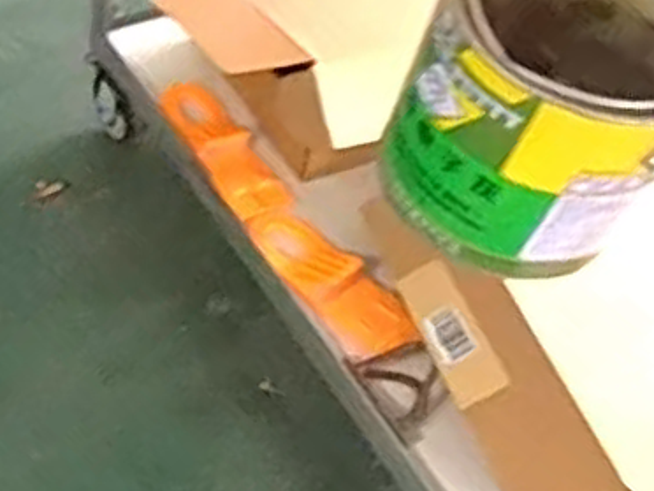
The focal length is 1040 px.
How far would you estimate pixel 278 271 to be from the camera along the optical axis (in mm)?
1016

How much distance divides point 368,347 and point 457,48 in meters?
0.448

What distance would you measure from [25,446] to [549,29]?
61.2 cm

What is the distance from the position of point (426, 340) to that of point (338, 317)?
0.087 metres

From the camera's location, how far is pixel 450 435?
3.104 ft

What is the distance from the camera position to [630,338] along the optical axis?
1.012 m

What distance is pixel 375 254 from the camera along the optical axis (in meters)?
1.049

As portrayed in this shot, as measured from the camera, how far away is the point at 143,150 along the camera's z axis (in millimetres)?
1272

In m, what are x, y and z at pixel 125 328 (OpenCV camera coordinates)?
(-0.215, 0.088, 1.091)

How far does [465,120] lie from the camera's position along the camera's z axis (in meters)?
0.587

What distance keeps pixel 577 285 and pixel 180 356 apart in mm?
393

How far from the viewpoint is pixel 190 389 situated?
106.2 centimetres

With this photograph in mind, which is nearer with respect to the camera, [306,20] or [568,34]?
[568,34]

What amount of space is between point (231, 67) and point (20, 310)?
1.132 feet

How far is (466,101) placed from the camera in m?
0.581

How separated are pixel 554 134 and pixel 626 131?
0.108 ft

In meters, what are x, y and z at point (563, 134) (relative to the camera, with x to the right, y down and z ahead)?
(0.115, -0.055, 0.559)

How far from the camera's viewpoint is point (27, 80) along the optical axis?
1318 millimetres

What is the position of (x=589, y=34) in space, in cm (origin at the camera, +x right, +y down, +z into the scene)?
(16.0, -13.2, 70.4)
